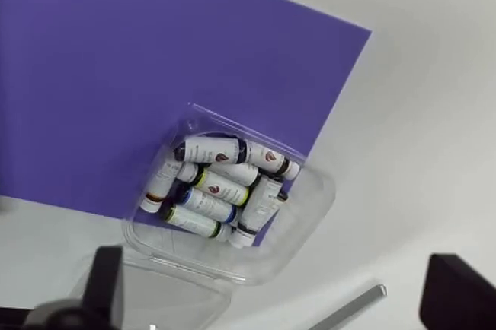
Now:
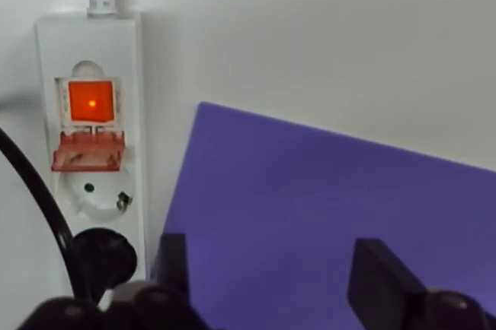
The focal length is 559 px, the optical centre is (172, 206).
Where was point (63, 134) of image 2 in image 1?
out of view
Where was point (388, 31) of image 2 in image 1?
out of view
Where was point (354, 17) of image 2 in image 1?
out of view
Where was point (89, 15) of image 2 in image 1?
out of view
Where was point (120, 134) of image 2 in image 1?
out of view
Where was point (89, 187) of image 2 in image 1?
out of view
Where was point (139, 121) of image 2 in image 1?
out of view
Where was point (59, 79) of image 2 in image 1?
out of view
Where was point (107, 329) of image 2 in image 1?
on the gripper
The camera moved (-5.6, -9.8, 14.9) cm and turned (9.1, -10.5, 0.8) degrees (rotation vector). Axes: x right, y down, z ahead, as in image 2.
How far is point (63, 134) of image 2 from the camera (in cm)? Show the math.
Same point in image 1: out of view, so can't triangulate
Estimated depth ≈ 28.3 cm
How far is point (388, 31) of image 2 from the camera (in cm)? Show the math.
Same point in image 1: out of view, so can't triangulate
Estimated depth ≈ 30.1 cm
